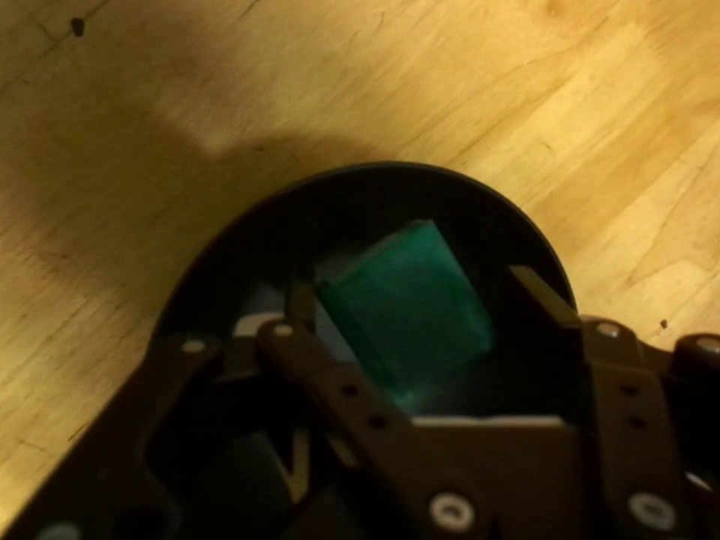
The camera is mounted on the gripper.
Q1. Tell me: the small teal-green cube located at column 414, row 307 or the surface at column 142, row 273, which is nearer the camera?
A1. The small teal-green cube located at column 414, row 307

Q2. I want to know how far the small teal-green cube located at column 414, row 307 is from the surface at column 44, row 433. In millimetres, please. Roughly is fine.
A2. About 171 millimetres

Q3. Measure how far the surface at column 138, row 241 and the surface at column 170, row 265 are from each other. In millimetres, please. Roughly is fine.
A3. About 17 millimetres

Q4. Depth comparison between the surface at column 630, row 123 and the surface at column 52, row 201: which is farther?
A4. The surface at column 630, row 123

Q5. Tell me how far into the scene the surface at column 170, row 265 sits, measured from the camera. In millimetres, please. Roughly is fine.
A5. About 228 millimetres

